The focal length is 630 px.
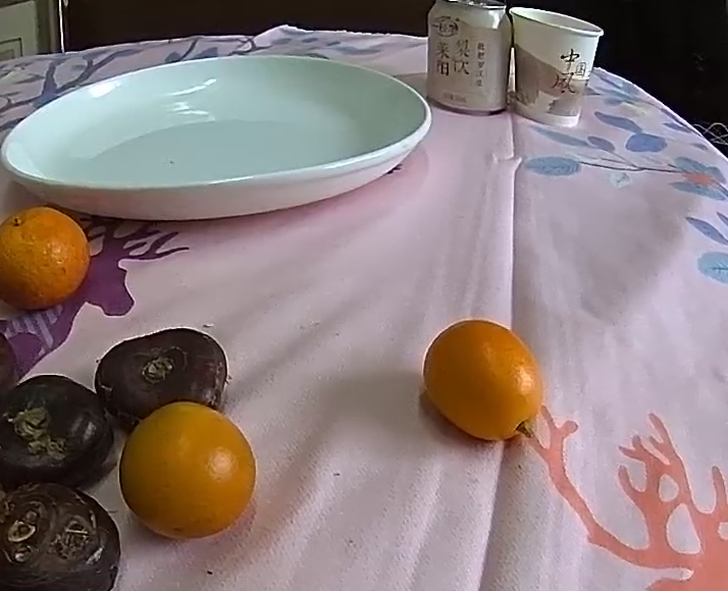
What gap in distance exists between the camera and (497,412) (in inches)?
7.59

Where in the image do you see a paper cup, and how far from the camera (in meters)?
[554, 65], 0.445 meters

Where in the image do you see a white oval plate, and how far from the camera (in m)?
[217,135], 0.402 m

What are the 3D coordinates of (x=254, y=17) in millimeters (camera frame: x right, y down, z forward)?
(-182, -573, 1180)

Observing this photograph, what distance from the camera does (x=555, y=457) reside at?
0.198 meters

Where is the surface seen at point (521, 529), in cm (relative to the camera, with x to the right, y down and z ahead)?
(4.9, 6.6, 17.4)

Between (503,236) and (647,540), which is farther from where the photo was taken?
(503,236)

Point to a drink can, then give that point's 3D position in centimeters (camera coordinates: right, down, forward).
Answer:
(467, 53), at (8.6, -18.7, 45.5)

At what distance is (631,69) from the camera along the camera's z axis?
1086 millimetres

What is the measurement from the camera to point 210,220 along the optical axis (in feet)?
1.017

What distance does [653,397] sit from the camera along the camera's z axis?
227 millimetres

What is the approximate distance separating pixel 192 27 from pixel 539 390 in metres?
1.214

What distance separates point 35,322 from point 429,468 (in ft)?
0.574

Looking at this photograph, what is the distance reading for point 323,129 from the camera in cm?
41.1

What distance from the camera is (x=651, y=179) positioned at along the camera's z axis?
0.393 m

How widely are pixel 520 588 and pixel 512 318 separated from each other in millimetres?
124

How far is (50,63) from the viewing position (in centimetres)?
61.3

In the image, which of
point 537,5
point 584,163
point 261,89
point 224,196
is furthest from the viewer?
point 537,5

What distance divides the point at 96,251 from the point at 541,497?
0.229 m

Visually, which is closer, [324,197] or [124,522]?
[124,522]
